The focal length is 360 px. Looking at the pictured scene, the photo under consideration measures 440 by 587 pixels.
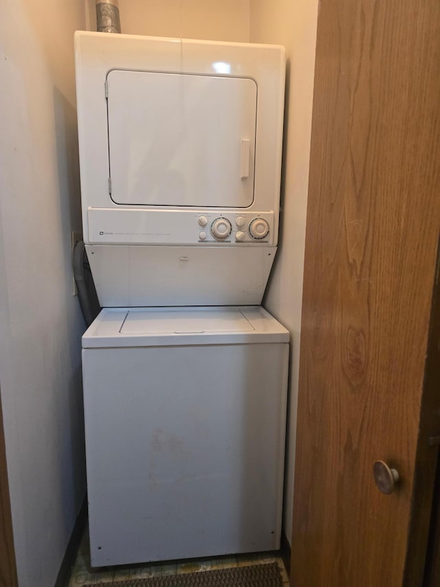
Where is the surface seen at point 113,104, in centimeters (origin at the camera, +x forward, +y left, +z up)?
(138, 41, 72)

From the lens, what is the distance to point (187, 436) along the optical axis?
1.43 meters

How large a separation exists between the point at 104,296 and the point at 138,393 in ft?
1.72

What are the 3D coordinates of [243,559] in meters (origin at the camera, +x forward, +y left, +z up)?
(1.57, -0.10, -1.16)

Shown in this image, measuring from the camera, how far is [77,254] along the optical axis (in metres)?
1.65

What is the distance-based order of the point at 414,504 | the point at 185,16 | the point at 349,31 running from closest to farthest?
the point at 414,504
the point at 349,31
the point at 185,16

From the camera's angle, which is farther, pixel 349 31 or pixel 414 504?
pixel 349 31

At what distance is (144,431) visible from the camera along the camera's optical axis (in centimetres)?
140

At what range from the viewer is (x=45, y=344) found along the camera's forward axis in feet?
4.33

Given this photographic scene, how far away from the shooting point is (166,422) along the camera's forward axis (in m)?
1.41

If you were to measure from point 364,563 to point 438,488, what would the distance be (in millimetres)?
249

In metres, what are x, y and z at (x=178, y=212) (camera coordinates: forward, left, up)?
(1.48, 0.17, 0.33)

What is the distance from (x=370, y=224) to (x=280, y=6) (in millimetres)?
1361

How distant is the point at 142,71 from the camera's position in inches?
54.2

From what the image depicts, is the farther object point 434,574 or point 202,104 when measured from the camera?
point 202,104

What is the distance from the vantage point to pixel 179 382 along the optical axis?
1.40 meters

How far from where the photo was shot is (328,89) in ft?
2.67

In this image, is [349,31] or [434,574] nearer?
[434,574]

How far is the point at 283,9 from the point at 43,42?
0.95 m

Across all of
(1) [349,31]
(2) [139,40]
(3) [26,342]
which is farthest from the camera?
(2) [139,40]

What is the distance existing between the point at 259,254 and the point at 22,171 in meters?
0.95

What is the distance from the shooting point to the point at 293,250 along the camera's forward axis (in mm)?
1460

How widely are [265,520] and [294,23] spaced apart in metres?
2.00
